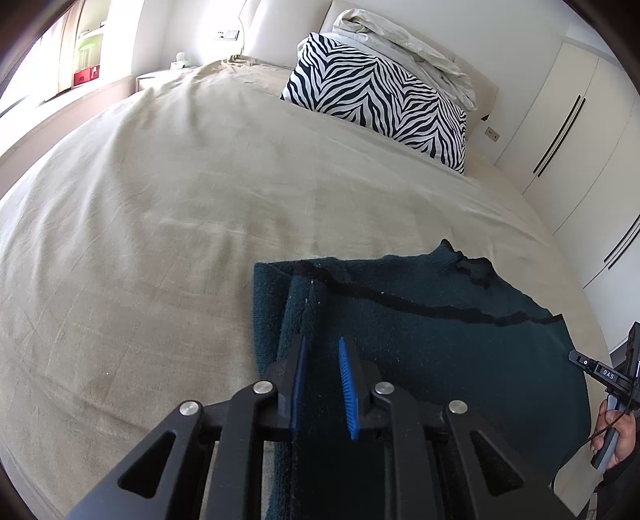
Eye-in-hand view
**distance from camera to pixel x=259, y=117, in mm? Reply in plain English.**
Pixel x=259, y=117 sits 372 millimetres from the camera.

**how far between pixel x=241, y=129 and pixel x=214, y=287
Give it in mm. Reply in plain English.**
Pixel x=241, y=129 and pixel x=214, y=287 sit about 293 millimetres from each other.

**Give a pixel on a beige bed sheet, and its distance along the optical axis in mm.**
x=180, y=239, 163 millimetres

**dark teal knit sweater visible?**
yes

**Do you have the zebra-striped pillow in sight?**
yes

